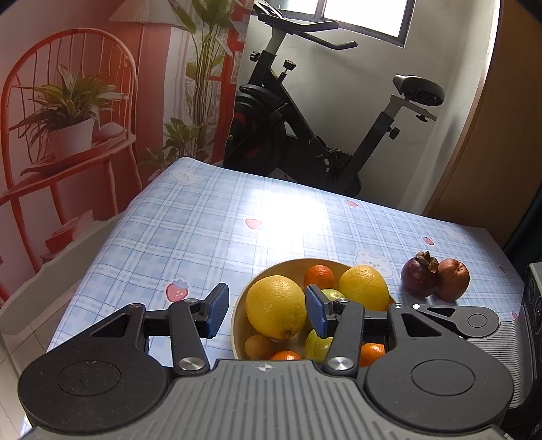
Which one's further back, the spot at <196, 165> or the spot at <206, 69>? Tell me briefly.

The spot at <206, 69>.

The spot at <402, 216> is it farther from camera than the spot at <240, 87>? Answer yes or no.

no

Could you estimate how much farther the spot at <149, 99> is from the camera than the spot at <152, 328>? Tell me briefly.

0.566 m behind.

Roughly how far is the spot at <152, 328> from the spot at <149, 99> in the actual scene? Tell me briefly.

Somewhere around 0.784 m.

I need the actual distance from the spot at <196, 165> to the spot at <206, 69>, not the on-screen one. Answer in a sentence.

The distance is about 0.545 m.

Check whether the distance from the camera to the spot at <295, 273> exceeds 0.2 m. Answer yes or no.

yes

